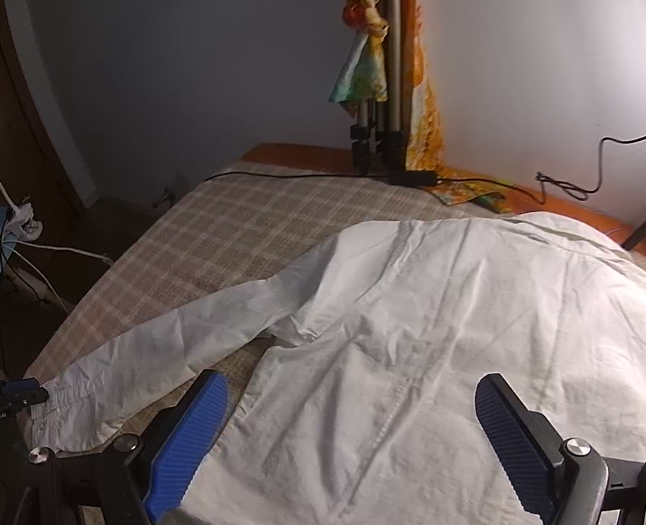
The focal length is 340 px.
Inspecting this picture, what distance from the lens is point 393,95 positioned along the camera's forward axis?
415mm

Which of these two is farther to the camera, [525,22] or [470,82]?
[470,82]

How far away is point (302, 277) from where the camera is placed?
0.38 m

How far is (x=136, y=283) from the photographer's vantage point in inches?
16.65

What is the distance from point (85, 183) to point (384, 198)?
167.4 centimetres

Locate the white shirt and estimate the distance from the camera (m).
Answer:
[458,365], 0.265 m

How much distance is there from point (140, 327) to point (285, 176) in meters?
0.32

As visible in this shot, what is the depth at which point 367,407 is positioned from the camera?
0.841 ft

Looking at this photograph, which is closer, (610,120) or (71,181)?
(610,120)

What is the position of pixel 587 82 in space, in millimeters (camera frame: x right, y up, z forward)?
(324, 231, 287)

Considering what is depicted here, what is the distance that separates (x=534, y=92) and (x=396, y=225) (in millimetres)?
264

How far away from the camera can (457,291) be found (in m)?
0.32

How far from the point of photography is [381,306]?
325 millimetres

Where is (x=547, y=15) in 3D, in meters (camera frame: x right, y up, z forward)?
(0.262, 0.304, 0.264)

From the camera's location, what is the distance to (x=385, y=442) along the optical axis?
0.23 metres

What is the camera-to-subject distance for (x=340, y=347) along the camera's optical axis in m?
0.30

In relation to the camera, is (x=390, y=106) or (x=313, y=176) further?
(x=313, y=176)

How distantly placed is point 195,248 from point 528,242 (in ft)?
1.39
